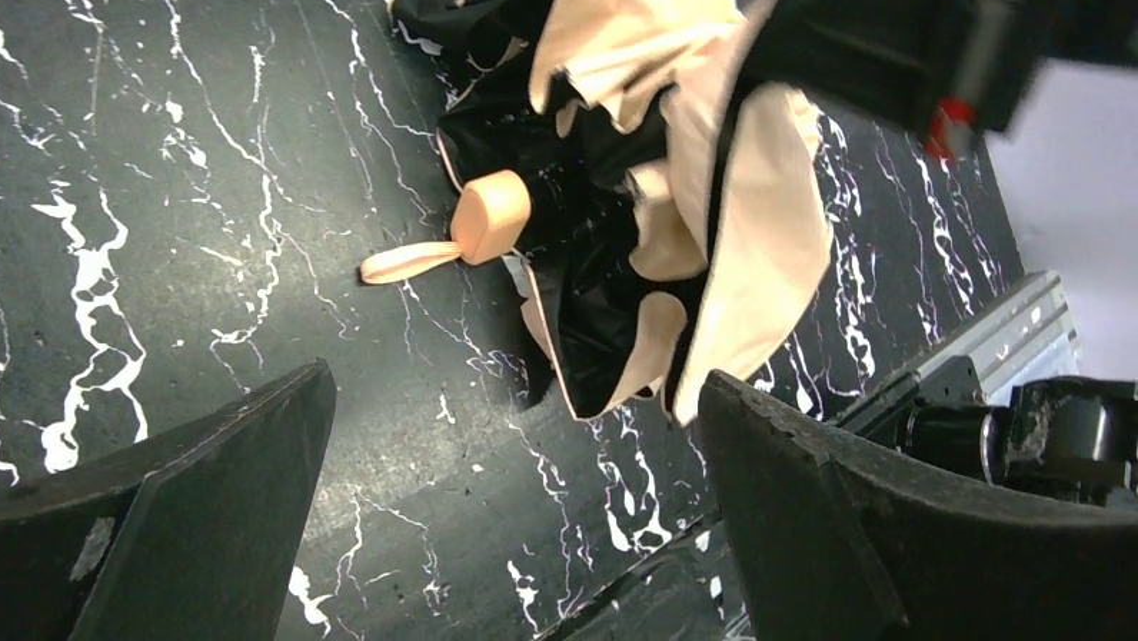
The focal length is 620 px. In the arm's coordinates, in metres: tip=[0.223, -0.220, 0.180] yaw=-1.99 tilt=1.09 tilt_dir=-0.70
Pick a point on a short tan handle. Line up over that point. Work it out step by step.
Short tan handle: at (395, 265)
Going straight down, the gripper lands at: (349, 383)
Gap right in the picture ≈ 0.014 m
Gap up in the picture ≈ 0.053 m
Picture right, in the arm's axes = (cos(yaw), sin(yaw)) = (cos(-1.99), sin(-1.99)) = (-0.407, -0.913)
Picture up, in the arm's axes = (-sin(yaw), cos(yaw)) = (0.913, -0.407)
Move = gap right · picture right + gap up · picture up = 0.014 · (-0.407, -0.913) + 0.053 · (0.913, -0.407) = (0.043, -0.034) m
New position = tip + move = (0.223, -0.220) + (0.043, -0.034) = (0.266, -0.254) m
Length of the move = √(0.043² + (-0.034)²) = 0.055 m
Lined up already (within 0.02 m)? 0.055 ≥ 0.02, so no
